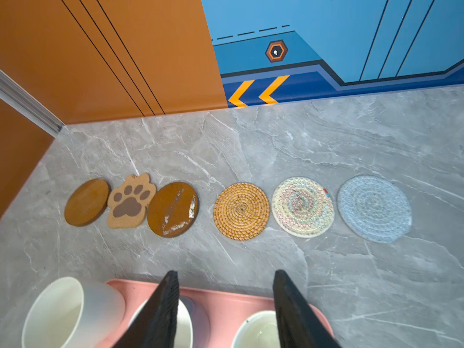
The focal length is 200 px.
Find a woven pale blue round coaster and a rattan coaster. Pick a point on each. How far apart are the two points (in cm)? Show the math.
Woven pale blue round coaster: at (372, 203), depth ≈ 32.3 cm
Rattan coaster: at (240, 213), depth ≈ 36.5 cm
Gap across the image ≈ 21.7 cm
Depth gap = 36.5 - 32.3 = 4.2 cm
Distance = √(gap across the image² + depth gap²) = √(21.7² + 4.2²) = 22.1 cm
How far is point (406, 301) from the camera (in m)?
0.260
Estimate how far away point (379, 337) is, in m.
0.248
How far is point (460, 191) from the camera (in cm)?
31.1
